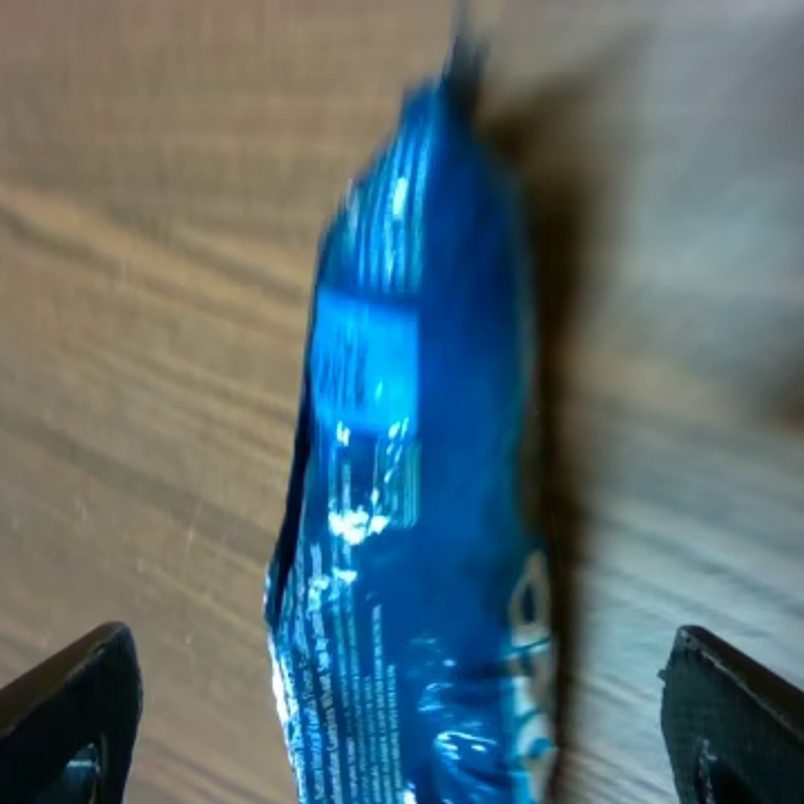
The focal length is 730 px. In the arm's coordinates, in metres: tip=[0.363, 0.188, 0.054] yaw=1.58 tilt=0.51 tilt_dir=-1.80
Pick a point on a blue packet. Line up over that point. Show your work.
Blue packet: pixel (407, 579)
Spot straight below the gripper: (491, 553)
Offset right in the image: about -0.011 m
Offset up in the image: about -0.004 m
Image right, in the arm's axes = (cos(yaw), sin(yaw)) = (cos(1.58), sin(1.58)) = (-0.009, 1.000)
Image up, in the arm's axes = (-sin(yaw), cos(yaw)) = (-1.000, -0.009)
Move = offset right * image right + offset up * image up = -0.011 * (-0.009, 1.000) + (-0.004) * (-1.000, -0.009) = (0.004, -0.011) m
Target = tip + move = (0.363, 0.188) + (0.004, -0.011) = (0.367, 0.177) m
Length of the move = sqrt(0.004^2 + (-0.011)^2) = 0.012 m
Lined up already (within 0.02 m)? 0.012 < 0.02, so yes
